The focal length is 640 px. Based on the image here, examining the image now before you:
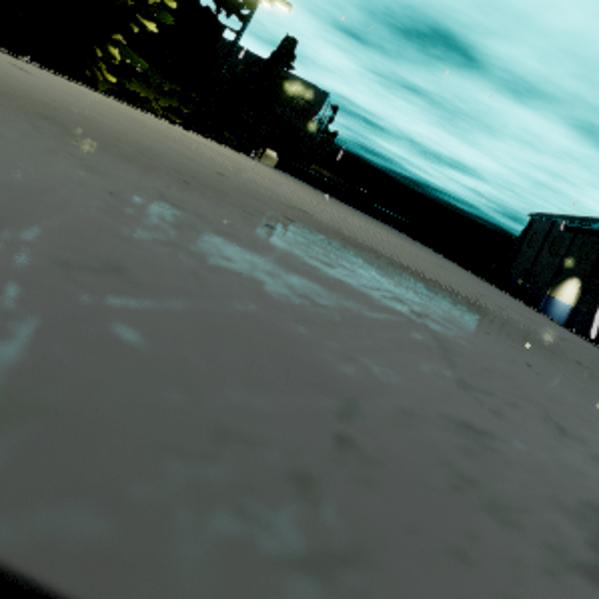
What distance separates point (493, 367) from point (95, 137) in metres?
0.59

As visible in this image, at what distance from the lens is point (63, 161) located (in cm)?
55

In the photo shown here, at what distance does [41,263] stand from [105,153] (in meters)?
0.51

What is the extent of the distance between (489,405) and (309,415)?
0.20 meters

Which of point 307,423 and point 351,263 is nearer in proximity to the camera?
point 307,423

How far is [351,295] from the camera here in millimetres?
593

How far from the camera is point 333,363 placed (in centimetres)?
33

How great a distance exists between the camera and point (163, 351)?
241 millimetres

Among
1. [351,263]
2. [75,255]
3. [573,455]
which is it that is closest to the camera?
[75,255]

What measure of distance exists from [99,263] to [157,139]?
4.31 feet

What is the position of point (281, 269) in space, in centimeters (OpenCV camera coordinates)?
(-1, -3, 54)

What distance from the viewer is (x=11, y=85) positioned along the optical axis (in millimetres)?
1016

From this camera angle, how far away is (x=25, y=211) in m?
0.34

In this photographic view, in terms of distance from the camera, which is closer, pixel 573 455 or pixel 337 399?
pixel 337 399

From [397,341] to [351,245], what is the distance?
80 cm

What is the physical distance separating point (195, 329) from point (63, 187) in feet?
0.69

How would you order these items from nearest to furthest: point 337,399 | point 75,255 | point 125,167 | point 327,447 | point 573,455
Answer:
point 327,447 < point 337,399 < point 75,255 < point 573,455 < point 125,167

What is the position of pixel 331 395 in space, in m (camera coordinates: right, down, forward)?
(0.02, 0.04, 0.28)

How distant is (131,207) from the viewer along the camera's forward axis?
490mm

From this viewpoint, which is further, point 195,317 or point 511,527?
point 195,317

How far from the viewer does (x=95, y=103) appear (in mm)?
1774

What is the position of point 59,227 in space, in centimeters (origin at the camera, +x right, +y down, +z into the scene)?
(-11, -4, 34)

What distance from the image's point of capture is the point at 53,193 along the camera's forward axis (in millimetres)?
409
